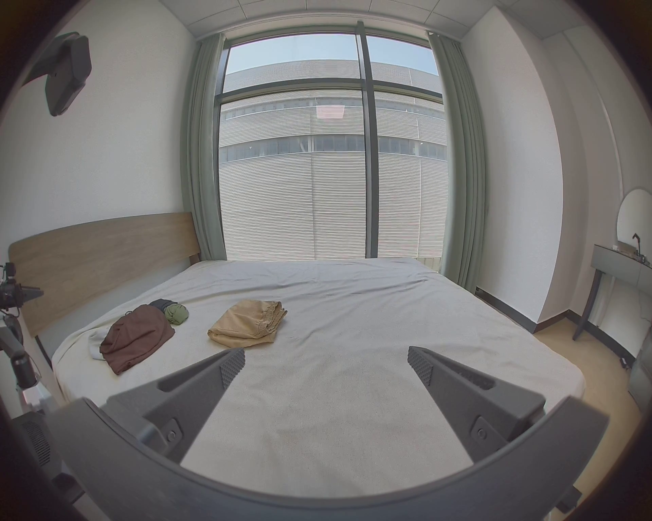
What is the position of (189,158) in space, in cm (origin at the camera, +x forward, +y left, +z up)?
(118.9, 120.7, 91.2)

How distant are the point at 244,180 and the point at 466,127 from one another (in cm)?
209.4

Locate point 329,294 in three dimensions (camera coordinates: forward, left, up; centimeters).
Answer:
(84.9, -1.9, -16.2)

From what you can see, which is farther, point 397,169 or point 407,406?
point 397,169

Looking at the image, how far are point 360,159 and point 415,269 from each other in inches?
41.30

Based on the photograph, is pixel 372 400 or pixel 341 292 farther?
pixel 341 292

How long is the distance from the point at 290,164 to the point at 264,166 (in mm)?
243

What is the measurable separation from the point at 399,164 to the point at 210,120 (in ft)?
5.659

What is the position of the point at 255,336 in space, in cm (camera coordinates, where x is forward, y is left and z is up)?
(51.0, 22.1, -24.1)

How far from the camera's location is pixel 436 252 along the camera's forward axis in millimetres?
1527

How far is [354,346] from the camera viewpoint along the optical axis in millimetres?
496

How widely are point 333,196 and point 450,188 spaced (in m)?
1.044

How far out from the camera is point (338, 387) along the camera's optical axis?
0.358 metres

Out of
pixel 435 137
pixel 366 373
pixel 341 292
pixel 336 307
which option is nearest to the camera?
pixel 366 373

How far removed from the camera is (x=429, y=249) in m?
1.522

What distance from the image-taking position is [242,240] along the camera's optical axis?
1.559m

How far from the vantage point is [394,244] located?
1514 millimetres

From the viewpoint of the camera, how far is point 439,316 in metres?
0.599

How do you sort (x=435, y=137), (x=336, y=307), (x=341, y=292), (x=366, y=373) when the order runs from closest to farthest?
(x=366, y=373) → (x=336, y=307) → (x=341, y=292) → (x=435, y=137)

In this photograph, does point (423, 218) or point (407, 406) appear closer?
point (407, 406)

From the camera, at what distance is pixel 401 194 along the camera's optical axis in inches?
55.56

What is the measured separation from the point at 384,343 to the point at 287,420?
1.129 ft

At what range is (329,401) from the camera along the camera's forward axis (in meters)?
0.325
